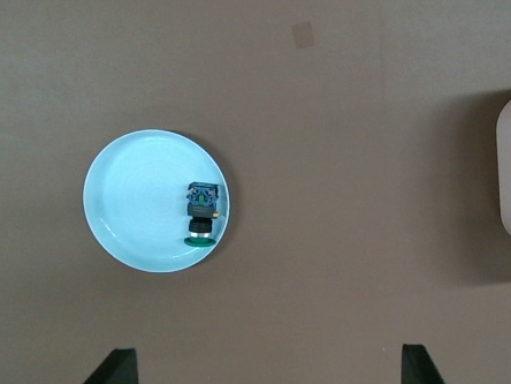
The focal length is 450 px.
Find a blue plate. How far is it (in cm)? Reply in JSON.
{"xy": [139, 177], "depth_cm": 57.3}
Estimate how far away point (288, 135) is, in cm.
56.8
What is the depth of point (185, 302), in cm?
60.5
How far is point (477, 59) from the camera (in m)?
0.552
